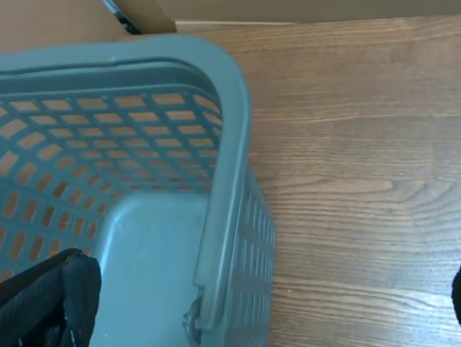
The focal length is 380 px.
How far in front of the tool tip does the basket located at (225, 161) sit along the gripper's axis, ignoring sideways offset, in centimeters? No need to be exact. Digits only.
11
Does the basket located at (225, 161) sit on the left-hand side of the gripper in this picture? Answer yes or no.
yes
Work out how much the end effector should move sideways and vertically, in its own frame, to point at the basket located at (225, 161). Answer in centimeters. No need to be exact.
left 2, down 3
